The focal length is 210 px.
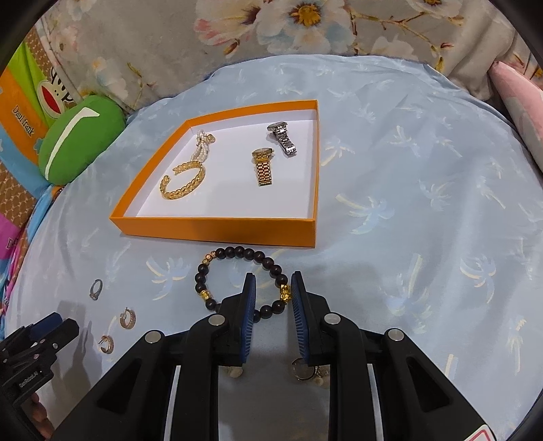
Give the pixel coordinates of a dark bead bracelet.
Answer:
[237,253]

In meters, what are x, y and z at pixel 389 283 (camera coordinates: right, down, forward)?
(0.076, 0.036, 0.119)

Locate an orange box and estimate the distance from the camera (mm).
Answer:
(217, 229), 148 mm

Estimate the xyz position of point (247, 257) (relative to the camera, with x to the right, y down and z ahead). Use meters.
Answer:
(-0.018, 0.021, 0.150)

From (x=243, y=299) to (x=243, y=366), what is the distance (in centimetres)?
5.2

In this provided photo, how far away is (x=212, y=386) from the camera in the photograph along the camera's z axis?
0.05 m

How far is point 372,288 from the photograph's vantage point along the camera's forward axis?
0.395 feet

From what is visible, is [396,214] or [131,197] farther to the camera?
[131,197]

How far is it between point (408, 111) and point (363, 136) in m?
0.11

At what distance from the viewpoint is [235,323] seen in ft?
0.26

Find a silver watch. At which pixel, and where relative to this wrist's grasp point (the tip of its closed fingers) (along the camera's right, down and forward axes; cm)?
(281,139), offset (0.9, -13.9, 9.9)

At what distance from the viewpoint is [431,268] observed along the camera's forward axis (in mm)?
116

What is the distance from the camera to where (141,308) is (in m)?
0.14

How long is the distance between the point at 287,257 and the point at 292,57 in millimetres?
460

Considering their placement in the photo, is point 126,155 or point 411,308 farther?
point 126,155

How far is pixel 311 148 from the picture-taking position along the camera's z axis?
218mm

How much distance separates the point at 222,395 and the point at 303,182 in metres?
0.18

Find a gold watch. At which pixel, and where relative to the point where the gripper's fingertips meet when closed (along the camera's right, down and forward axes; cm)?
[263,166], offset (-1.1, -9.6, 6.9)

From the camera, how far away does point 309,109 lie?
25.0cm

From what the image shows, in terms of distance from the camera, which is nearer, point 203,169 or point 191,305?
point 191,305

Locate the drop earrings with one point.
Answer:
(305, 369)

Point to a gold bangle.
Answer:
(183, 185)

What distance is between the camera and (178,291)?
14.6 centimetres
